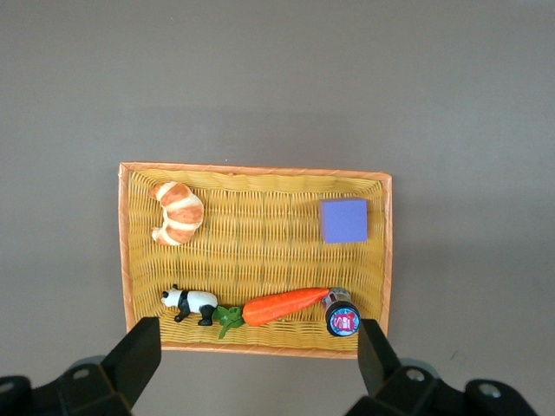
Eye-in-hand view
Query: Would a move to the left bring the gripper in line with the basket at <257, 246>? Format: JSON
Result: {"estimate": true}
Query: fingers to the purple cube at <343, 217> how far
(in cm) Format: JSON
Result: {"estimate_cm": 33.5}
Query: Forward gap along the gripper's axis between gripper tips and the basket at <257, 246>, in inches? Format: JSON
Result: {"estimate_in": 15.1}
